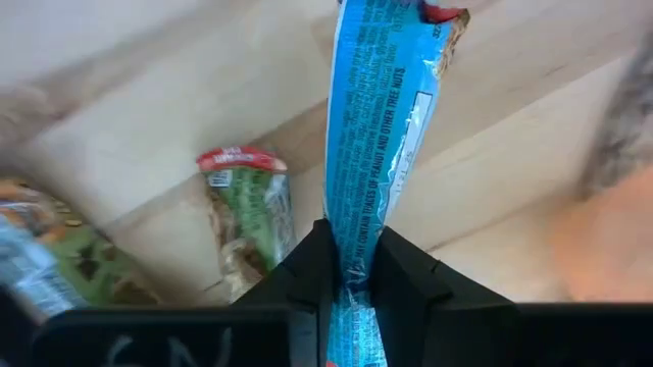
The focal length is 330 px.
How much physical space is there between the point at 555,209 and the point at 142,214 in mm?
182

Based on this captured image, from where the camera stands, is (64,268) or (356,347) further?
(64,268)

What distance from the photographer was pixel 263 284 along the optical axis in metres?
0.065

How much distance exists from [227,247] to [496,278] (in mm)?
125

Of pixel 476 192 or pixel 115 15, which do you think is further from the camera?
pixel 476 192

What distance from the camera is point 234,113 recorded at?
133 mm

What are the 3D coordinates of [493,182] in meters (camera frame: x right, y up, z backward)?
(0.075, -0.001, -0.146)

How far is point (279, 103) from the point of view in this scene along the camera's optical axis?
13.3cm

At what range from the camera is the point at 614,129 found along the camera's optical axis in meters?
0.141

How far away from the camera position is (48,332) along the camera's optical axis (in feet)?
0.109

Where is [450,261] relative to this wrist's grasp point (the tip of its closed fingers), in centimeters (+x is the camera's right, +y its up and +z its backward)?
(4.8, -1.9, -4.5)

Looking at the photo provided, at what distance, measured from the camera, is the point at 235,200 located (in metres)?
0.126

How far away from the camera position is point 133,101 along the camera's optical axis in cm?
12.9

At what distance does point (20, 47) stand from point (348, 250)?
14.1cm

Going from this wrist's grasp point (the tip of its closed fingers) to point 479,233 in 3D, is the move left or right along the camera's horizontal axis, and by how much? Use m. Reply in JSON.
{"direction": "right", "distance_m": 0.060}

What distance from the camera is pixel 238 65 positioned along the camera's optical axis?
129 mm

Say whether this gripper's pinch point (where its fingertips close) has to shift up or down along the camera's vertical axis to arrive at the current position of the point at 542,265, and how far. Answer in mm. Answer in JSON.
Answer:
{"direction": "down", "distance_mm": 21}

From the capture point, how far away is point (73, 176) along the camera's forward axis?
0.133 meters

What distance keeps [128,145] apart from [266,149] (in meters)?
0.055

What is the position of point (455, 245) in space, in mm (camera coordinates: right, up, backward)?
(60, -29, -152)

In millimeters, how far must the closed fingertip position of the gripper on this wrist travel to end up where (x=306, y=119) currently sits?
54

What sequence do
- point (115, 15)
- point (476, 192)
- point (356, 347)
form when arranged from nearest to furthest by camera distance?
1. point (356, 347)
2. point (115, 15)
3. point (476, 192)

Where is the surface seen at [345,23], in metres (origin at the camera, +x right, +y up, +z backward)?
(0.005, 0.035, -0.073)

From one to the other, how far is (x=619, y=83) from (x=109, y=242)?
22.6 centimetres

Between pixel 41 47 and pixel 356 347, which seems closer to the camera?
pixel 356 347

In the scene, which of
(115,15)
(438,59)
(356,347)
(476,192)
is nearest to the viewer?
(438,59)

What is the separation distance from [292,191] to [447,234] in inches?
2.87
